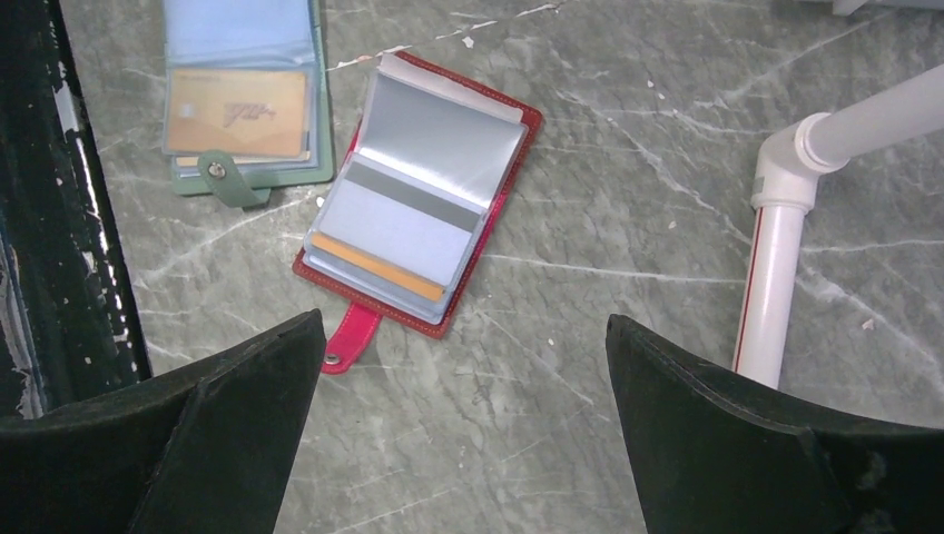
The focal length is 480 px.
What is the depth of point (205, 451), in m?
0.086
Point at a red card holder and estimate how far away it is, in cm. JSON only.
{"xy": [369, 310], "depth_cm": 30.5}
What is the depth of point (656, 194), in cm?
31.1
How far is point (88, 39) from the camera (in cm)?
31.8
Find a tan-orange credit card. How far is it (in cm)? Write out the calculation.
Position in the image: (237, 110)
Edges: (169, 108), (305, 115)
Span in the image = sqrt((305 - 169)^2 + (115 - 108)^2) = 136 px
True span: about 8.8 cm
Distance = focal length * true span / span in the image = 480 * 8.8 / 136 = 31.1 cm
